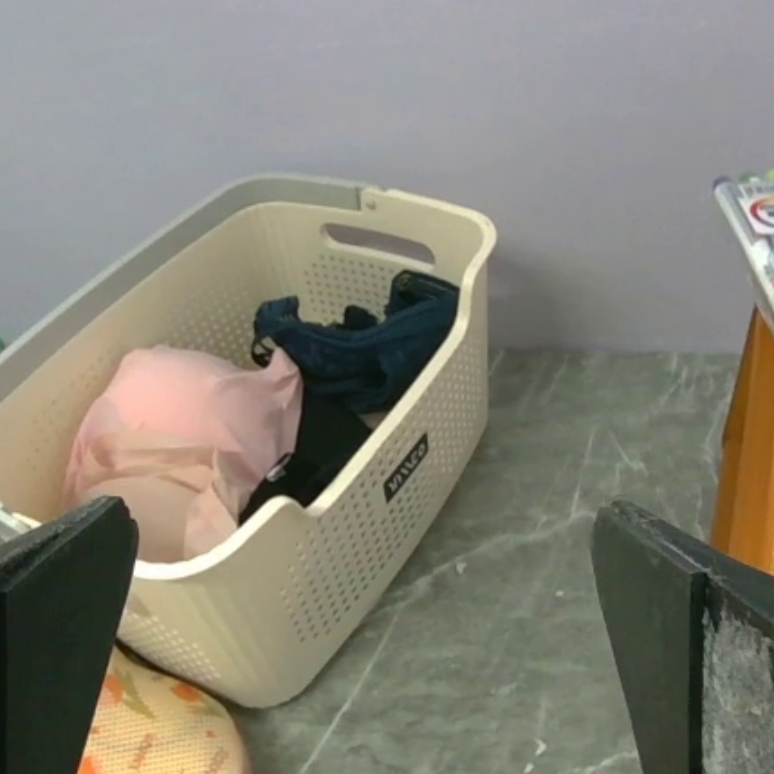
<question>If the image were rotated 180 degrees, which side would the laundry basket at pixel (x=240, y=617) be on, right or left?
A. left B. right</question>
<answer>B</answer>
<question>Moving the laundry basket at pixel (x=240, y=617) which way, right or left, would make it less off-centre in the picture?
A. left B. right</question>
<answer>B</answer>
